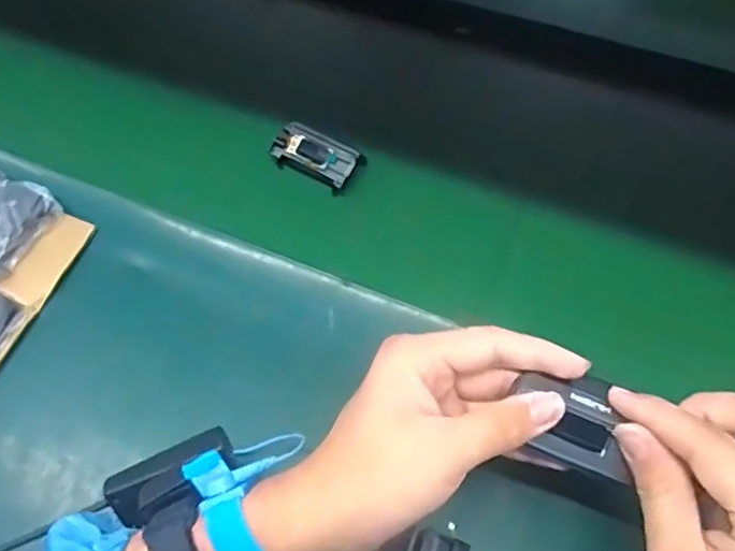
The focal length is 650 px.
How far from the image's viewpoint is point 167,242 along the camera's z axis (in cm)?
48.6

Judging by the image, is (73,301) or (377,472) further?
(73,301)

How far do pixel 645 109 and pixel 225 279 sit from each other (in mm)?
529

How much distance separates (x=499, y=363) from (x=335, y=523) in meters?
0.11

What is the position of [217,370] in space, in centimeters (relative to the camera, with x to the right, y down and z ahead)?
(-10.4, 6.5, 44.1)

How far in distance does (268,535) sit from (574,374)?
169 mm

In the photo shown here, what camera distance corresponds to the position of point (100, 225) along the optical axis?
19.41 inches

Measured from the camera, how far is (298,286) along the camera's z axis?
0.47 meters

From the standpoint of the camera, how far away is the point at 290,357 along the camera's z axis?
0.45m

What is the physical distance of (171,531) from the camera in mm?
307

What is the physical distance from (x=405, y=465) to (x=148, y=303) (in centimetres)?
25.0

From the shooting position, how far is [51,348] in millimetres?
448

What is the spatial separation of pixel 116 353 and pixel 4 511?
0.12 m

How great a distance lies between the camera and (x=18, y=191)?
481mm

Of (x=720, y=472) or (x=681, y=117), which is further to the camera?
(x=681, y=117)

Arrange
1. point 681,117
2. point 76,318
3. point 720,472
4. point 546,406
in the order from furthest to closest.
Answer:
1. point 681,117
2. point 76,318
3. point 546,406
4. point 720,472

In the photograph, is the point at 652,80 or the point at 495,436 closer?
the point at 495,436

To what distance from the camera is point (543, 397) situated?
0.32 meters

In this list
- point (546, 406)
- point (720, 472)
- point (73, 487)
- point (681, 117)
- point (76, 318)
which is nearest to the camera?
point (720, 472)

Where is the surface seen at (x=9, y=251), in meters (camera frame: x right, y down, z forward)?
(-0.264, -0.017, 0.463)

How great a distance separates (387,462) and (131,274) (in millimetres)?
266

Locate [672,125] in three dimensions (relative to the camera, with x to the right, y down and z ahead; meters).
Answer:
(0.332, -0.164, 0.740)

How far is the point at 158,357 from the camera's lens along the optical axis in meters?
0.45
